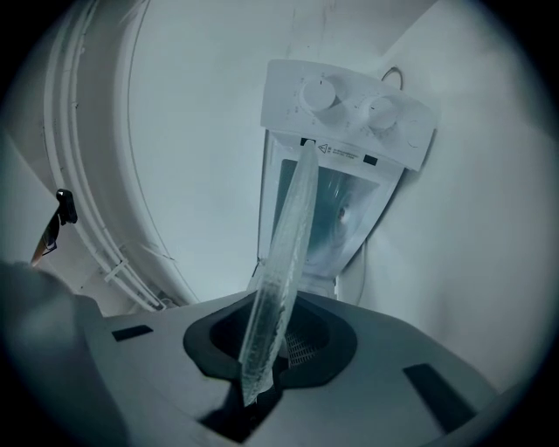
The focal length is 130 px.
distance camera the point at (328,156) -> 0.189m.
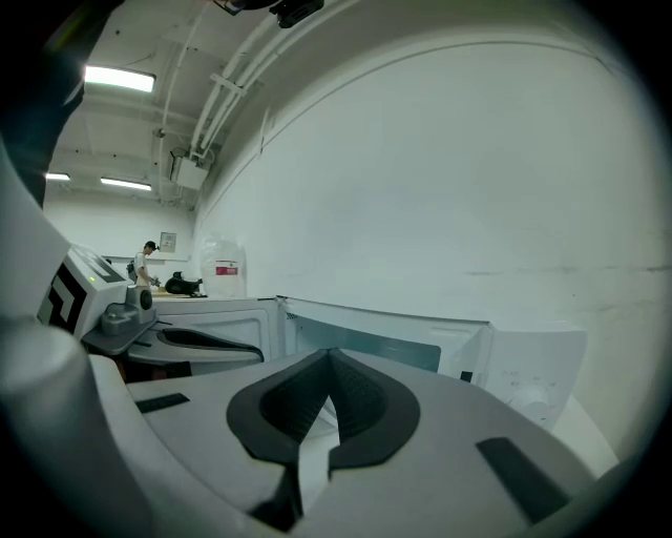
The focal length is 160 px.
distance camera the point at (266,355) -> 0.303m.
